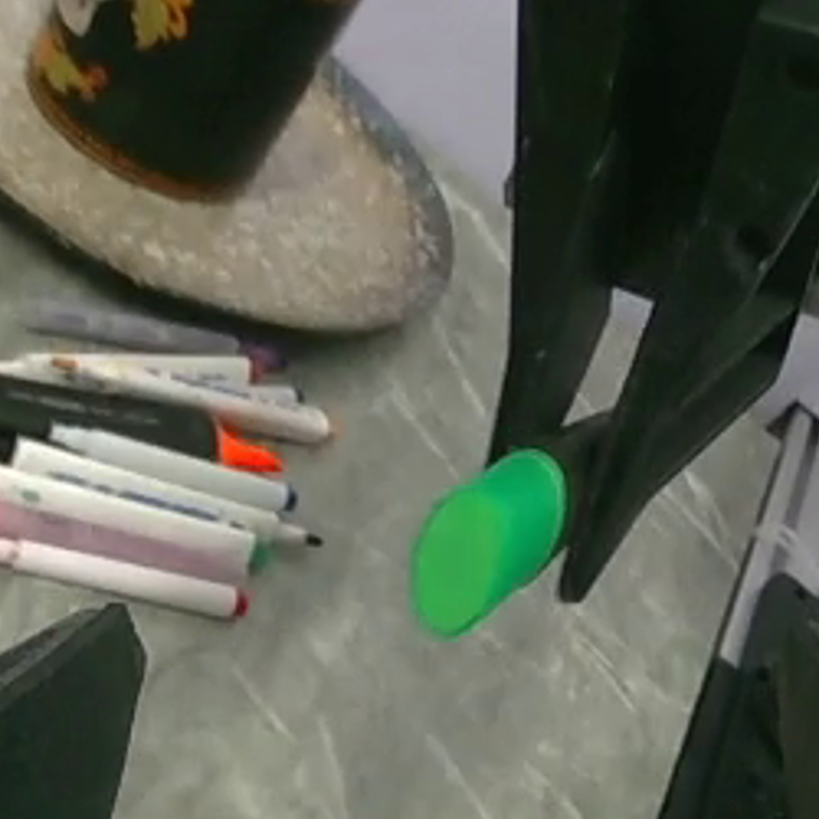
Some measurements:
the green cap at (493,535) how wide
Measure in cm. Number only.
1.9
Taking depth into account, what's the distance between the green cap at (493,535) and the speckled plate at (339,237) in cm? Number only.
39.7
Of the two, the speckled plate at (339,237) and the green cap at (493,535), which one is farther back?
speckled plate
